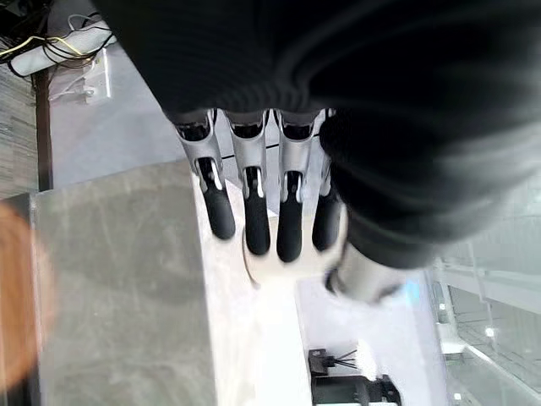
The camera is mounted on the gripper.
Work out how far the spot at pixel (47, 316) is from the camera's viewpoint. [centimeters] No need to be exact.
24
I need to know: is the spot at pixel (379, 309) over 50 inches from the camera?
No.
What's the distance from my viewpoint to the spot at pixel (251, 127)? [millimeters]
110
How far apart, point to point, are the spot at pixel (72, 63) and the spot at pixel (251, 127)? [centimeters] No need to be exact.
104
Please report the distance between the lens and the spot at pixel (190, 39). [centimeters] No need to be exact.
6
